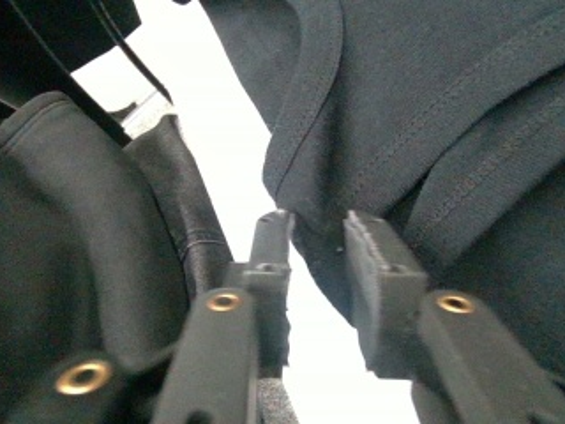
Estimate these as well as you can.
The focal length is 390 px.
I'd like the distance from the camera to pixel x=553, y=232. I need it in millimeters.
Roughly 109 mm

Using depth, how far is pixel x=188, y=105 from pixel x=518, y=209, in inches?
Roughly 6.3 in

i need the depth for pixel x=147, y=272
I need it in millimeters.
Roughly 241 mm

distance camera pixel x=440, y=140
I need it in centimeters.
Roughly 12.2 cm

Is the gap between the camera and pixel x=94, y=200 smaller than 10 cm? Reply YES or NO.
NO

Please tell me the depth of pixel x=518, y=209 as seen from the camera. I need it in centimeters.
Roughly 11.3 cm

